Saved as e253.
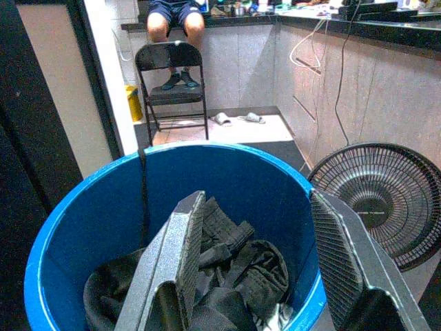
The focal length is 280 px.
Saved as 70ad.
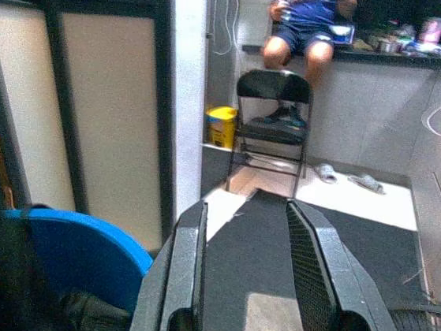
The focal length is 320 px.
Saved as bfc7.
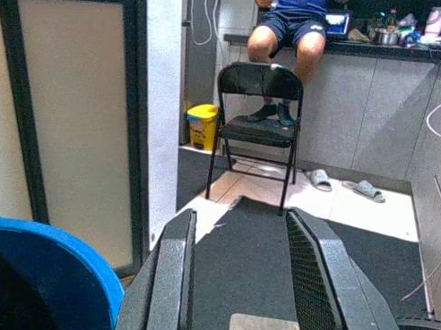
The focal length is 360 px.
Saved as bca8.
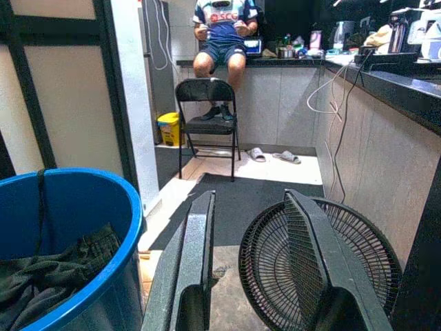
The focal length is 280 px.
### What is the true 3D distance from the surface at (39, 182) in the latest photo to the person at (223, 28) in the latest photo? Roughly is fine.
181 cm

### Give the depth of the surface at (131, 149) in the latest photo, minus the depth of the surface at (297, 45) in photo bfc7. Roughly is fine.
-52 cm

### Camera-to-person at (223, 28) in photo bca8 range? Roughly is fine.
195 cm

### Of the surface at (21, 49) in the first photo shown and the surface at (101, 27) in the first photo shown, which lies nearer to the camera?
the surface at (21, 49) in the first photo shown

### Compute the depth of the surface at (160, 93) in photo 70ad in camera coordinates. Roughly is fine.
103 cm

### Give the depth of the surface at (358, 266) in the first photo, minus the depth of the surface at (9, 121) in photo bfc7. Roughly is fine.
-75 cm

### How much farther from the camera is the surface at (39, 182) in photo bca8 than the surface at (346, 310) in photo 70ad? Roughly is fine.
39 cm

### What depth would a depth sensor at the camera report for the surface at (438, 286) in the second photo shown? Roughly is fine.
108 cm

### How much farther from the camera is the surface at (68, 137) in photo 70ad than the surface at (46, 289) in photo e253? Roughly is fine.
64 cm

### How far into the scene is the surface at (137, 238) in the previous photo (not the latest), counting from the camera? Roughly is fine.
121 cm

